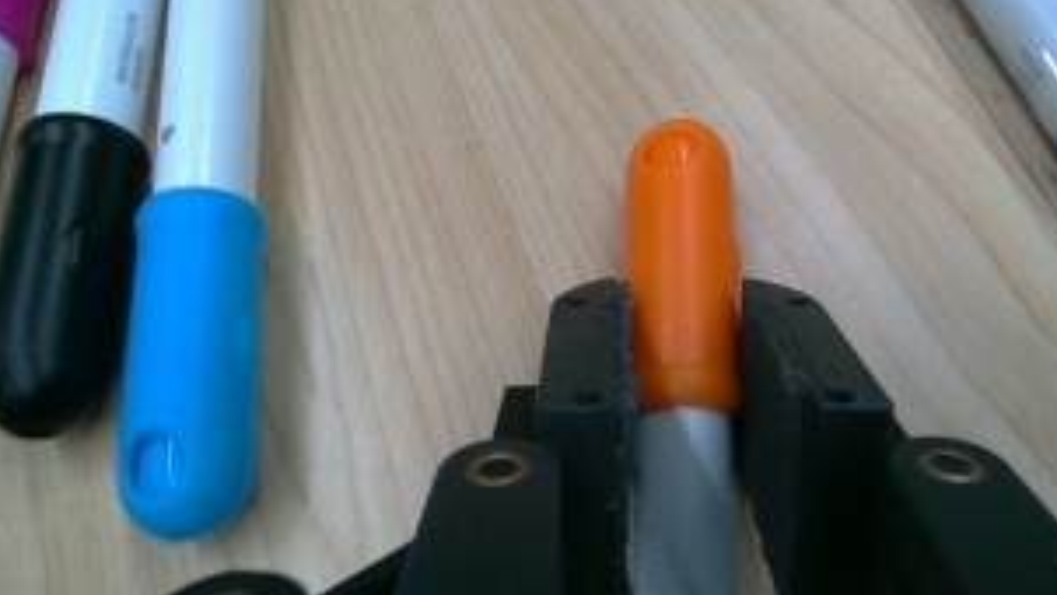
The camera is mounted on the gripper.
Input: open gripper how much for the orange-capped marker at <684, 271>?
Output: 0.6 inches
Input: depth of the orange-capped marker at <684, 271>
Output: 3.7 inches
